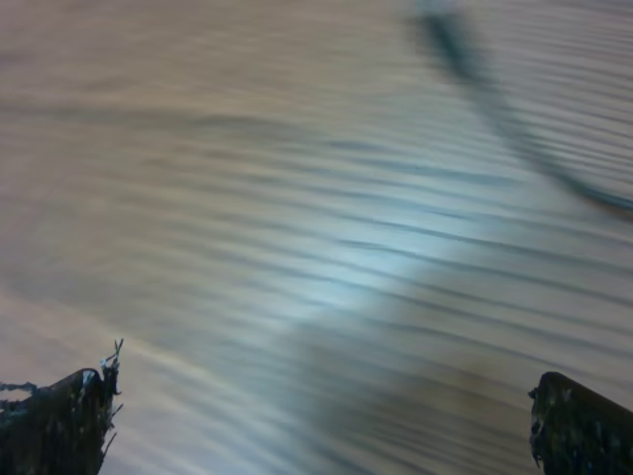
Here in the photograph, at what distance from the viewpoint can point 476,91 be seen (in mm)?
183

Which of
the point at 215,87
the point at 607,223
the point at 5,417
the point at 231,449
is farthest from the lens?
the point at 215,87

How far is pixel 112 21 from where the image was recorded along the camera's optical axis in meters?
0.23

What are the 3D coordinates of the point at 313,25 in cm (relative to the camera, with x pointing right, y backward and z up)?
(-0.1, -20.4, 10.2)

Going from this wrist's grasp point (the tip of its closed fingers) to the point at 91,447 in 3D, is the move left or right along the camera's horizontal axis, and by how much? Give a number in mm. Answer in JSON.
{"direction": "left", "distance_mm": 48}

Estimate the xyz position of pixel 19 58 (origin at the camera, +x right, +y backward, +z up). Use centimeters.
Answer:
(-16.9, -24.5, 10.2)

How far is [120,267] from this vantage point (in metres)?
0.21

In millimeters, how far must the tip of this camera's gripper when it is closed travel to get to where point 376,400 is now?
92

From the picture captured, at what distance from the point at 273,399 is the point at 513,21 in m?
0.20

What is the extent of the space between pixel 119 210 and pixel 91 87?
0.07m

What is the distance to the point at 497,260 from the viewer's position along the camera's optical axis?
172 millimetres

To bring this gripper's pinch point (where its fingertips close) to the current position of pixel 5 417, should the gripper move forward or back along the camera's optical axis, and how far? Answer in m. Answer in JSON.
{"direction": "back", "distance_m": 0.026}

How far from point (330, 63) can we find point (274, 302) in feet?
0.37

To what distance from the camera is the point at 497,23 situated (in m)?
0.18

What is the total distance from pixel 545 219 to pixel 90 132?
22.5 centimetres

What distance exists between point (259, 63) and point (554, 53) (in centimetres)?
13.3

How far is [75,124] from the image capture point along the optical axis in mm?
230

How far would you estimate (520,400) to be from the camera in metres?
0.17

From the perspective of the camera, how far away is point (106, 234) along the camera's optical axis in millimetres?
218

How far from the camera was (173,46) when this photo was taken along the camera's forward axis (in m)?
0.22

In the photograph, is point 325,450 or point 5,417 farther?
point 325,450

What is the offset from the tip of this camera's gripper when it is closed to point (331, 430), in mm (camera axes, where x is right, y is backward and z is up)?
(4, -85, -47)

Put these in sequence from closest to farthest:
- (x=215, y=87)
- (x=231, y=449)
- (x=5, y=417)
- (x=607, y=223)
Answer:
1. (x=5, y=417)
2. (x=607, y=223)
3. (x=231, y=449)
4. (x=215, y=87)

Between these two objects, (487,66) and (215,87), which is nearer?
(487,66)

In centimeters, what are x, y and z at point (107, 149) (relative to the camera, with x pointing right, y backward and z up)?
(-10.8, -22.4, 4.5)

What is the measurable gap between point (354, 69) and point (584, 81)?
0.10 m

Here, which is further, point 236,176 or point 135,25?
point 135,25
